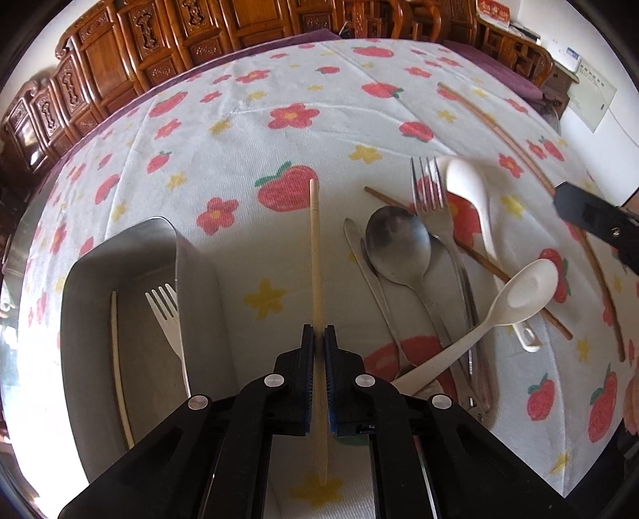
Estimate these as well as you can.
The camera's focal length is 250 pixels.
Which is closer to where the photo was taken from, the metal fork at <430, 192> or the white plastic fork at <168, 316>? The white plastic fork.
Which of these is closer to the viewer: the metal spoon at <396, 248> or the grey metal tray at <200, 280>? The grey metal tray.
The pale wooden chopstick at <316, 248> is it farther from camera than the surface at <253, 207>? No.
